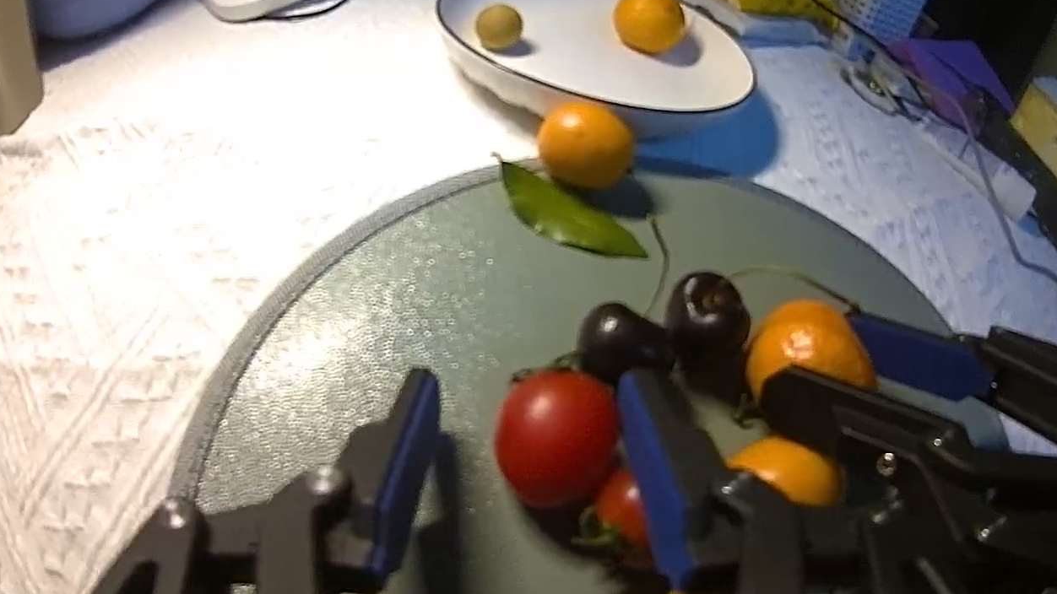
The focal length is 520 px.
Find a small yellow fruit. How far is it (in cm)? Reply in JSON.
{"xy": [499, 24], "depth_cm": 25.4}
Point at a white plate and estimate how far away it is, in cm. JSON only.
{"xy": [570, 51], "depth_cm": 27.9}
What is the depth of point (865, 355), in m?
0.119
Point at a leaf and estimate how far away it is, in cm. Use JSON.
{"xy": [541, 203], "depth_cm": 18.9}
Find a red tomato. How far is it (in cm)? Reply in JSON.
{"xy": [555, 435], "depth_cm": 10.9}
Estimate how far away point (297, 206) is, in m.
0.175
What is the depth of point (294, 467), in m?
0.116
